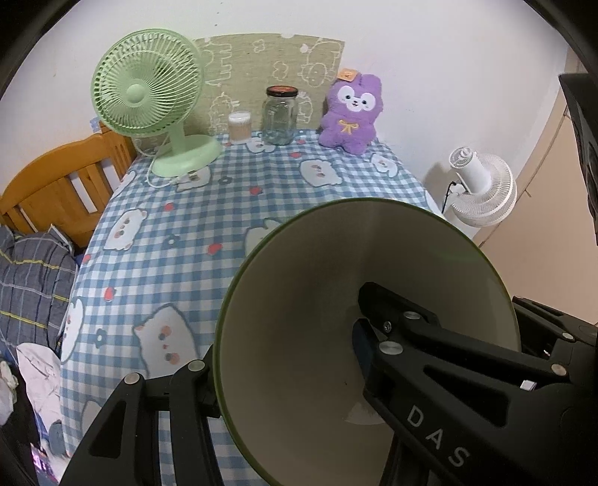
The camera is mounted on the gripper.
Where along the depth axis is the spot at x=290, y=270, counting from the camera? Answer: Around 9.8 centimeters.
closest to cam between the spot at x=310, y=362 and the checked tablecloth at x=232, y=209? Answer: The spot at x=310, y=362.
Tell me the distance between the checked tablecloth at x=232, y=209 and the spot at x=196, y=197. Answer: Around 8.2 centimeters.
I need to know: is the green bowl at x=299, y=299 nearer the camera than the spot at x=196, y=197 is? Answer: Yes.
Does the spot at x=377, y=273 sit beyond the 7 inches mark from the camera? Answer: No.
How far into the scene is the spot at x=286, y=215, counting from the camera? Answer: Around 36.7 centimeters.
